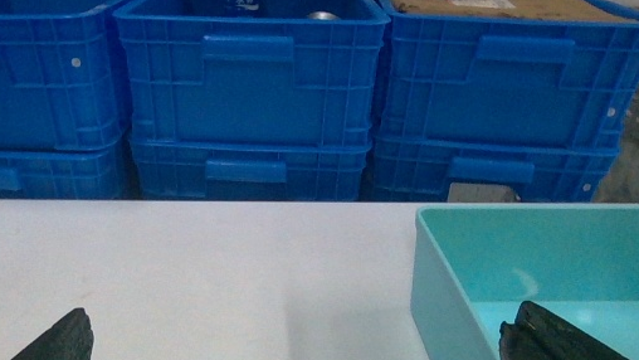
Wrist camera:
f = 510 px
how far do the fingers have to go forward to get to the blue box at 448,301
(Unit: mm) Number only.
193

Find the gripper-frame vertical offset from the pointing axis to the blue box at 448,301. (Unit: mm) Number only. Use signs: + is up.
-171

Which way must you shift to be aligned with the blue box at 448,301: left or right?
right

